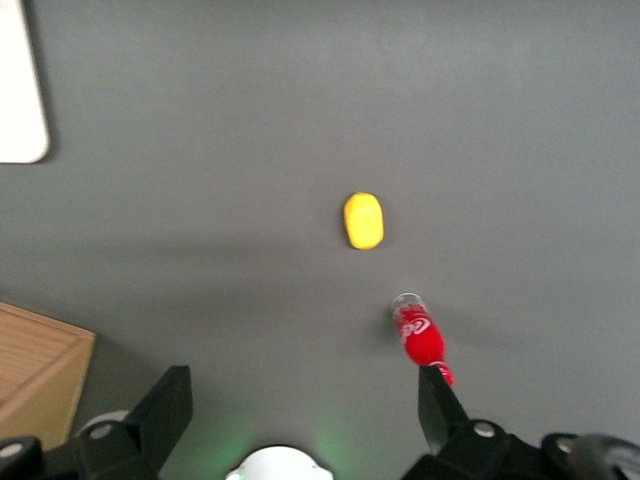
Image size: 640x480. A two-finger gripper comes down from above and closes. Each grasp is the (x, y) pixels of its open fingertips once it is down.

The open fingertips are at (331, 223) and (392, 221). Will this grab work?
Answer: Yes

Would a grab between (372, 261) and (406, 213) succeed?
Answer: No

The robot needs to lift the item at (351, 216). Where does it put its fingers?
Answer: [[337, 222], [386, 215]]

